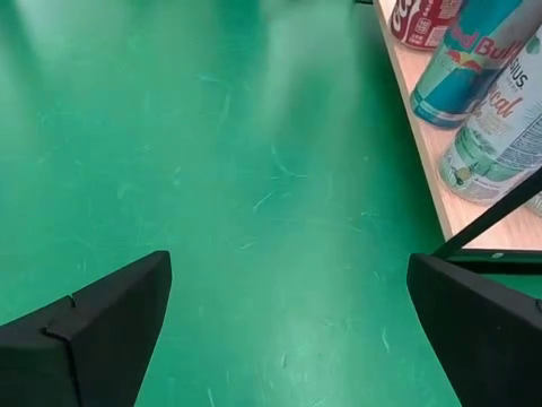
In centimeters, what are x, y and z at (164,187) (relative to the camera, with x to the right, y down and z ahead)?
(-9.5, -1.4, 32.2)

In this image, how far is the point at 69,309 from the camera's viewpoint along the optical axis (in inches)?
2.64

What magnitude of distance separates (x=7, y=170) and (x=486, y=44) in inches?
15.77

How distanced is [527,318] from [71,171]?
34.1 centimetres

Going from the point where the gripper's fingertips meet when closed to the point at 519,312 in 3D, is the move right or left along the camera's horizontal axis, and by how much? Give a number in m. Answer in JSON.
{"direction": "right", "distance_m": 0.041}

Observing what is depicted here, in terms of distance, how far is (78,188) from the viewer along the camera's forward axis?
311mm

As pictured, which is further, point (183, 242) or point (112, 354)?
point (183, 242)

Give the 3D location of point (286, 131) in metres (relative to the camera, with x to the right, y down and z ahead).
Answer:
(0.015, -0.073, 0.373)

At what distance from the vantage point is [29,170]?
315 millimetres

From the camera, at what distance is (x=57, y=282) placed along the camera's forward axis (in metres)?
0.267

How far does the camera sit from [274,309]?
27.6 centimetres

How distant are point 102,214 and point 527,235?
1.101ft

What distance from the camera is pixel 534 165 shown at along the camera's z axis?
252 mm

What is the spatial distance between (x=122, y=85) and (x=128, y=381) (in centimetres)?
36.8

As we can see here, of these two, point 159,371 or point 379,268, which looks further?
point 379,268

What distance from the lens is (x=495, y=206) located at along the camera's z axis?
0.230 meters

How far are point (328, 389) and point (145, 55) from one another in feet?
1.255

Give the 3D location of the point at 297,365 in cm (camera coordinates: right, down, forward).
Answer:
(1.8, 11.4, 25.7)

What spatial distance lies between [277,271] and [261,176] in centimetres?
9.3

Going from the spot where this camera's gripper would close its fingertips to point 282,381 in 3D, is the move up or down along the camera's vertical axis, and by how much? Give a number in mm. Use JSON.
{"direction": "down", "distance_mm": 103}

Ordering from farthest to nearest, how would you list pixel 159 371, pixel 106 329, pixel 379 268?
1. pixel 379 268
2. pixel 159 371
3. pixel 106 329

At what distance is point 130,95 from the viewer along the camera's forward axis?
1.234ft

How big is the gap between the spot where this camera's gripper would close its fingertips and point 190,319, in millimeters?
180

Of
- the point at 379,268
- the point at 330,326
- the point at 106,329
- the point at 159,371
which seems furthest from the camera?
the point at 379,268

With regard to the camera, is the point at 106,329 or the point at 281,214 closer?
the point at 106,329

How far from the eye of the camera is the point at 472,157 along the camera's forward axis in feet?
0.878

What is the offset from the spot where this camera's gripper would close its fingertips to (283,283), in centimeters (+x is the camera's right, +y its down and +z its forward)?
(0.4, 4.3, 17.8)
